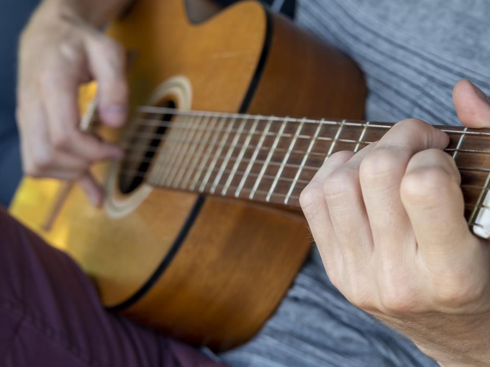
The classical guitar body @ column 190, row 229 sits 90.8 cm from the camera.
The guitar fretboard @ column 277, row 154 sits 78.7 cm from the camera.
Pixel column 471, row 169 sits 61.1 cm from the camera.
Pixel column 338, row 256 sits 64.6 cm from the camera.
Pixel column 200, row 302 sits 95.3 cm from the camera.
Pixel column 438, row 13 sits 94.7 cm from the camera.
